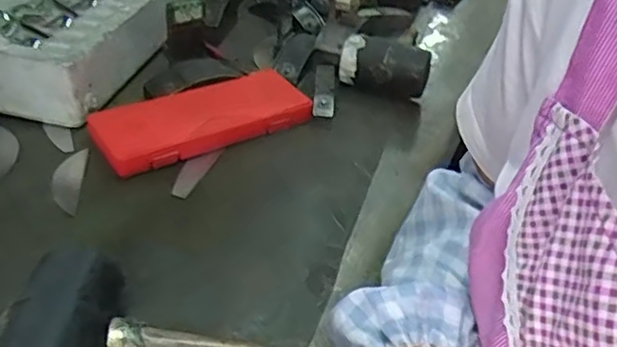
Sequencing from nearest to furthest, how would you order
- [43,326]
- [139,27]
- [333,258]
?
[43,326]
[333,258]
[139,27]

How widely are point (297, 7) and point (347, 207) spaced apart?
1.593 ft

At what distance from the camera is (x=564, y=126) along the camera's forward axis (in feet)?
0.83

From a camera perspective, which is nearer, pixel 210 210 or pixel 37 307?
pixel 37 307

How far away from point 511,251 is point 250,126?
0.48m

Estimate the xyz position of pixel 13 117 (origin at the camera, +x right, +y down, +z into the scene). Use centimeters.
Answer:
(-34.9, -6.6, 71.0)

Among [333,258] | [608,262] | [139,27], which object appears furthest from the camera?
[139,27]

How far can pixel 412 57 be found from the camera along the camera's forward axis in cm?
79.8

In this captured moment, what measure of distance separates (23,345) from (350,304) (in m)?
0.22

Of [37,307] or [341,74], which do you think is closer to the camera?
[37,307]

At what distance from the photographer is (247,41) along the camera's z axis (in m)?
1.02

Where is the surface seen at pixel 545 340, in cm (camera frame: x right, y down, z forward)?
(9.3, 6.6, 23.6)

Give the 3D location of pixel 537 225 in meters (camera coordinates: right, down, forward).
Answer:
(0.101, 0.023, 0.264)

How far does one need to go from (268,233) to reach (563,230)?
39.5cm

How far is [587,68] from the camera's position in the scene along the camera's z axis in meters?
0.25

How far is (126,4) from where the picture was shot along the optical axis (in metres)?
0.82

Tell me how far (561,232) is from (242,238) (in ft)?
1.29

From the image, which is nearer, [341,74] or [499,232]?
[499,232]

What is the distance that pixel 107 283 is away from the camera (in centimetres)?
45.6

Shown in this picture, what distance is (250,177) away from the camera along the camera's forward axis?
2.214ft

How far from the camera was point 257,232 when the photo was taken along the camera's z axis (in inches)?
23.71

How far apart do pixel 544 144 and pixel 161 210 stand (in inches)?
16.95

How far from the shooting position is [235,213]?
2.048 ft
